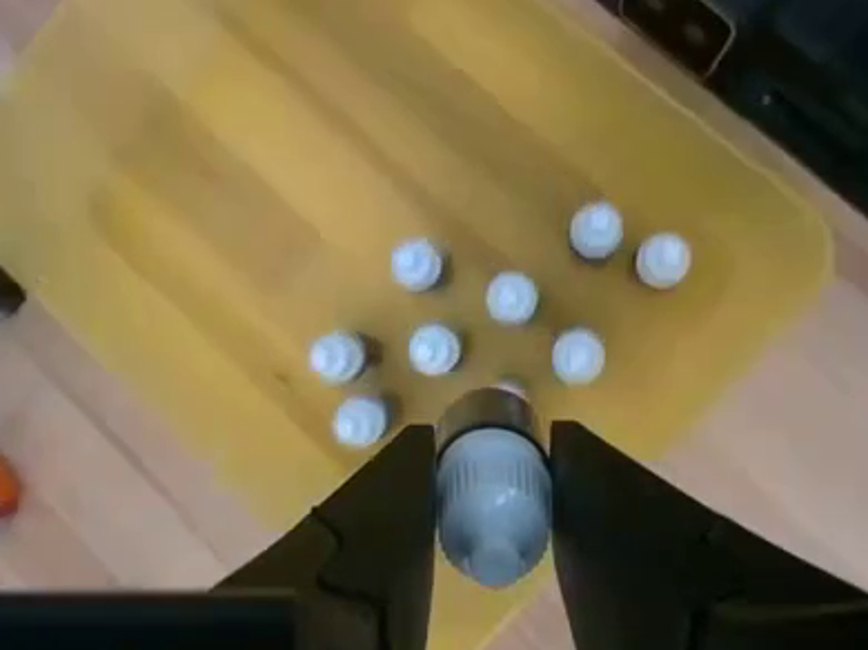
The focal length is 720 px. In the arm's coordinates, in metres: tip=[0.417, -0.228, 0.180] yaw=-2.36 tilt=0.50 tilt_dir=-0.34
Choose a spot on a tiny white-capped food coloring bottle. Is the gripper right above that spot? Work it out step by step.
Tiny white-capped food coloring bottle: pixel (492, 493)
Where the gripper would land: (499, 459)
Offset right in the image ≈ 0.001 m
Offset up in the image ≈ -0.004 m
Image right, in the arm's axes = (cos(yaw), sin(yaw)) = (cos(-2.36), sin(-2.36)) = (-0.710, -0.704)
Image up, in the arm's axes = (-sin(yaw), cos(yaw)) = (0.704, -0.710)
Move = offset right × image right + offset up × image up = 0.001 × (-0.710, -0.704) + (-0.004) × (0.704, -0.710) = (-0.004, 0.002) m
New position = tip + move = (0.417, -0.228) + (-0.004, 0.002) = (0.413, -0.226) m
Length of the move = √((-0.004)² + 0.002²) = 0.004 m
Lined up (within 0.02 m)? 0.004 < 0.02, so yes
